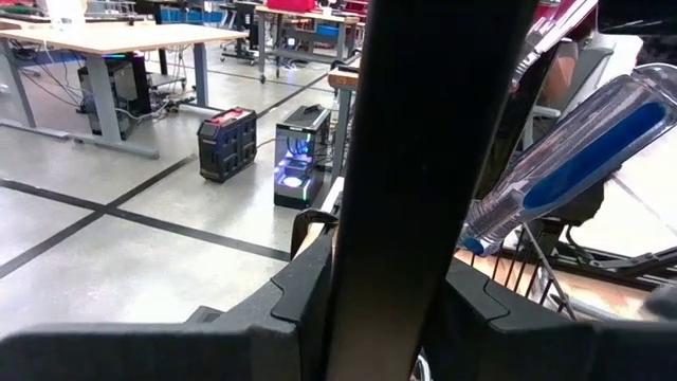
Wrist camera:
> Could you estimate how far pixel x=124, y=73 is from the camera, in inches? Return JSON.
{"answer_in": 100.6}
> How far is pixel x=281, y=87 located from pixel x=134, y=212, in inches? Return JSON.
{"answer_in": 105.8}
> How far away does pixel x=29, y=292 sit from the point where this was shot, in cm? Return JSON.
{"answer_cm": 128.9}
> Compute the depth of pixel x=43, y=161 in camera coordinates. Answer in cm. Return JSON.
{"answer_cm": 210.7}
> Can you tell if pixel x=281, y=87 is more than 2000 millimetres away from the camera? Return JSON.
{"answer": true}
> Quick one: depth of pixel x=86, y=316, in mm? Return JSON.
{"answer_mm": 1230}
